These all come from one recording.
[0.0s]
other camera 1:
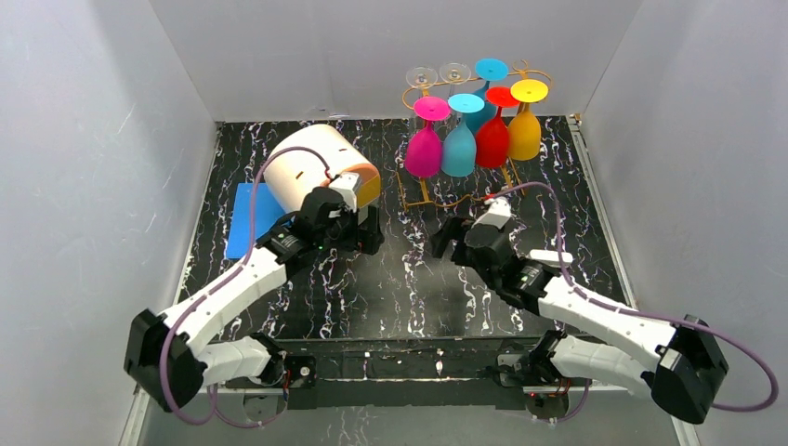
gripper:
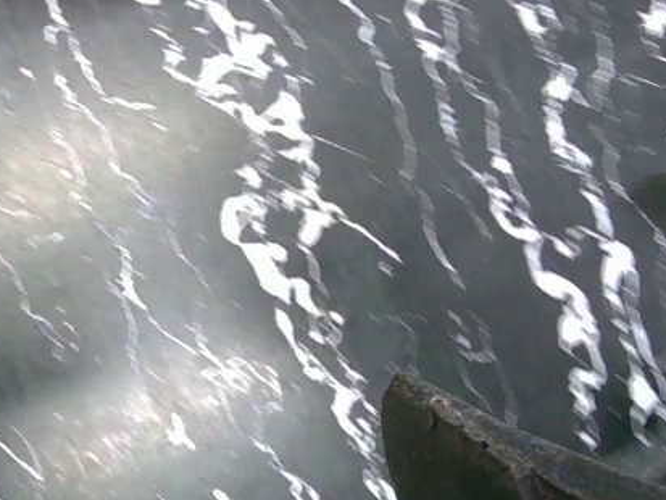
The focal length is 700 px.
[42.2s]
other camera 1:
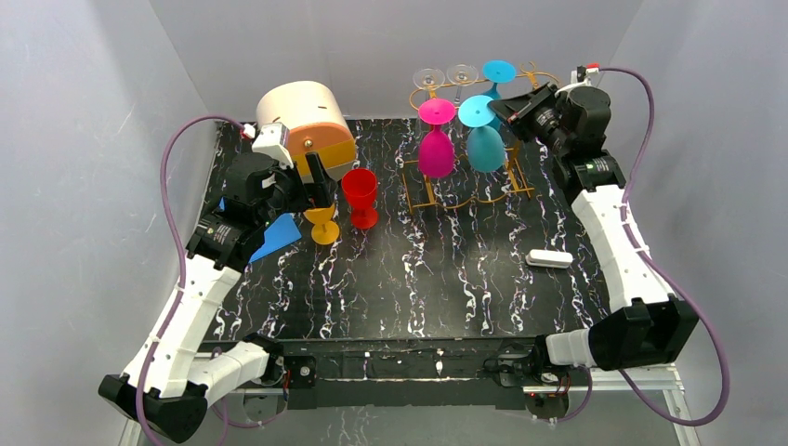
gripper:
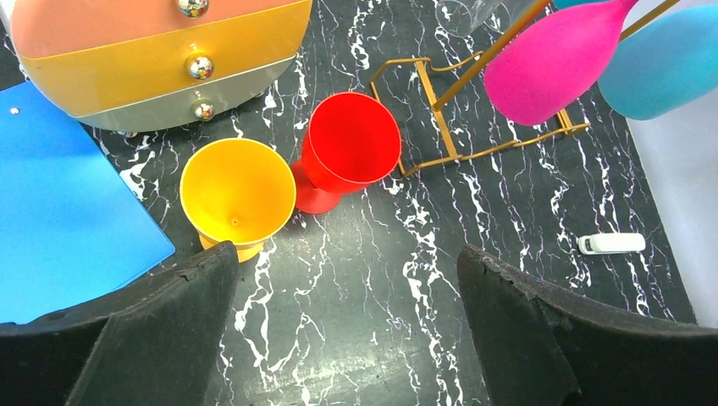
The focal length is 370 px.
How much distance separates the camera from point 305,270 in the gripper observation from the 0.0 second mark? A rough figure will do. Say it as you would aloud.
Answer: thirty-three centimetres
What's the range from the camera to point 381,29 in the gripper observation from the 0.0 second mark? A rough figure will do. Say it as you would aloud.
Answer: thirty-six centimetres
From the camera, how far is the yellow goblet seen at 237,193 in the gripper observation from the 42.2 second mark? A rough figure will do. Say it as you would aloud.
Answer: thirty-five centimetres
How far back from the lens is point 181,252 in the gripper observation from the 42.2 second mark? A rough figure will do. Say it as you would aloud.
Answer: forty centimetres
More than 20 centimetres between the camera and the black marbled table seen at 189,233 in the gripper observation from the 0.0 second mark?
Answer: yep
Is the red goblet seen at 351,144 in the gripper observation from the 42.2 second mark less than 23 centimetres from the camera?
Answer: nope
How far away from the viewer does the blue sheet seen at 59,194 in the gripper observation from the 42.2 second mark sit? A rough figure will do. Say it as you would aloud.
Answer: thirty-seven centimetres
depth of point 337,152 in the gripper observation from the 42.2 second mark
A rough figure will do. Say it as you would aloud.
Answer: thirty-nine centimetres
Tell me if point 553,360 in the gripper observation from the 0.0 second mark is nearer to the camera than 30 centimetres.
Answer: nope
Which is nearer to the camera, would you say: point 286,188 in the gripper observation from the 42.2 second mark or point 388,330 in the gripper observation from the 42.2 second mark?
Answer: point 286,188 in the gripper observation from the 42.2 second mark
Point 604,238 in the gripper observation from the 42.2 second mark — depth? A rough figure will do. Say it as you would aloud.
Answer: fifty-six centimetres
